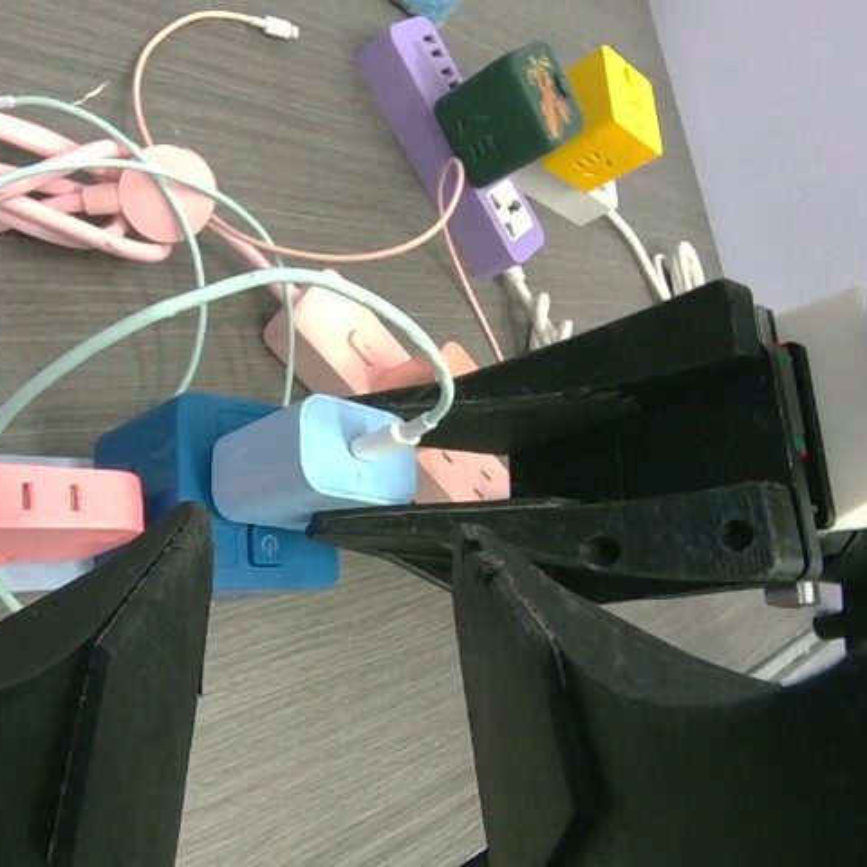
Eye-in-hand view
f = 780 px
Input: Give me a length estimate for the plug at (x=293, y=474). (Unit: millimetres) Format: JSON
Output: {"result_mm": 50}
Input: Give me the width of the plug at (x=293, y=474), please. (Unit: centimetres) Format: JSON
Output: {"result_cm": 3.0}
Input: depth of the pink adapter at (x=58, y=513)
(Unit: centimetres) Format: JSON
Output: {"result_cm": 20.0}
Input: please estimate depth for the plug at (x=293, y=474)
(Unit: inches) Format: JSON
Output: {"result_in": 7.8}
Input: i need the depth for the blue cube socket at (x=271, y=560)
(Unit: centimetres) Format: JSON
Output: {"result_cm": 23.5}
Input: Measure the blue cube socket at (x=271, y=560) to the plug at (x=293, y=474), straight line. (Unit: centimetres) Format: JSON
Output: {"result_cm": 4.6}
